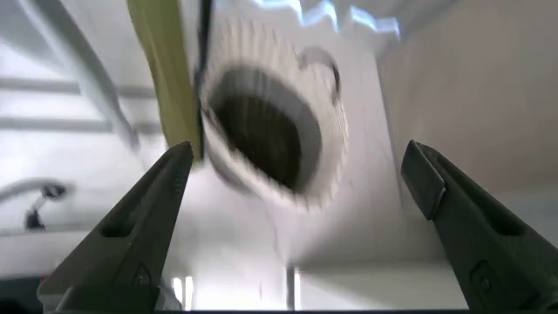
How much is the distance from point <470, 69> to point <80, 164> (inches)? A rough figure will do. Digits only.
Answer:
57
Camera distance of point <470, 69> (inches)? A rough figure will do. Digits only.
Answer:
41
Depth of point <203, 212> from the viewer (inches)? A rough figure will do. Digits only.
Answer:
41
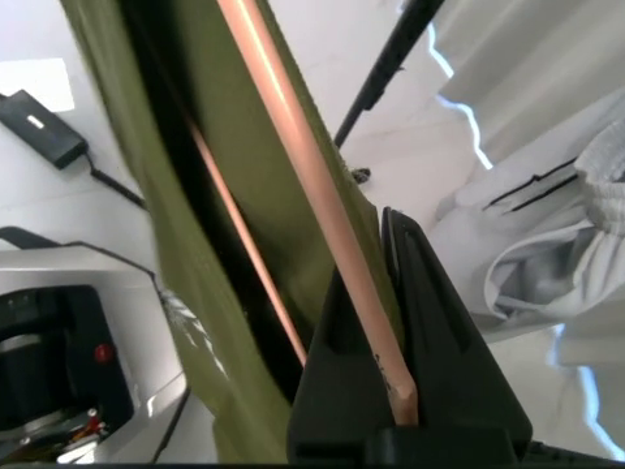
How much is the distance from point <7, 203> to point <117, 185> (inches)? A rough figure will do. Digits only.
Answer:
10
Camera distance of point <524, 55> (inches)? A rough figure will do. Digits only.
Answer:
49
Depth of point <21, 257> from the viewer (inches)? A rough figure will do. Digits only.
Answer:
32
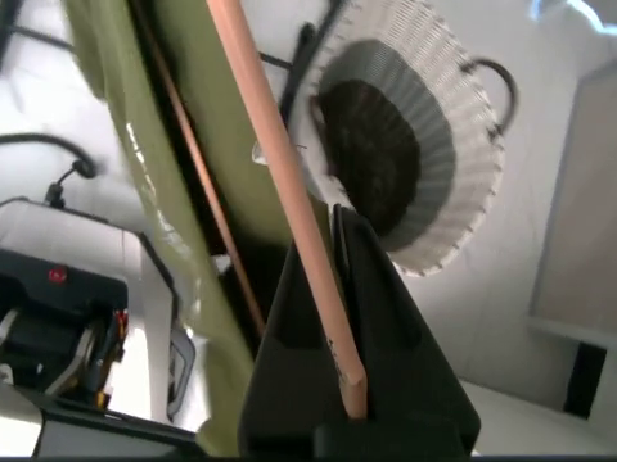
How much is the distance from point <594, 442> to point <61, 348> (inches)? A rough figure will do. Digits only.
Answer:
50
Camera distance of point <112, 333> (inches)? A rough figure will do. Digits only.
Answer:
34
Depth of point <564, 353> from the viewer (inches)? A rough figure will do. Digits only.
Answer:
52
